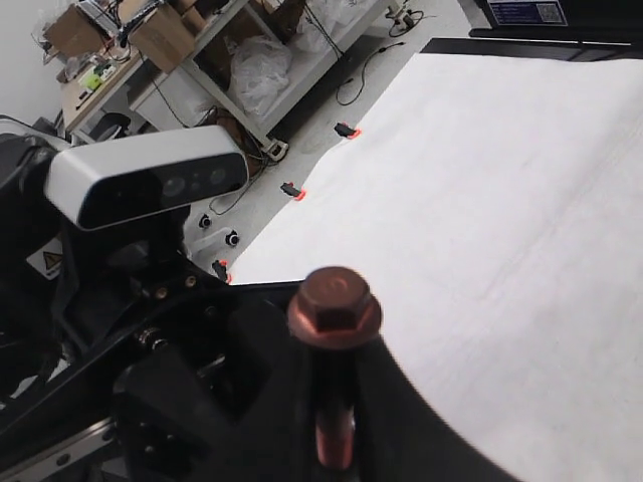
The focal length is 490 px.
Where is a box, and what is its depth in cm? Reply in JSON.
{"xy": [72, 34], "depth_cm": 312.8}
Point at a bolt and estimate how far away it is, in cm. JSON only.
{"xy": [334, 311], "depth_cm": 10.0}
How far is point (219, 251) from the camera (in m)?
2.290
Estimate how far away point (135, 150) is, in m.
0.156
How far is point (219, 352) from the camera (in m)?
0.162
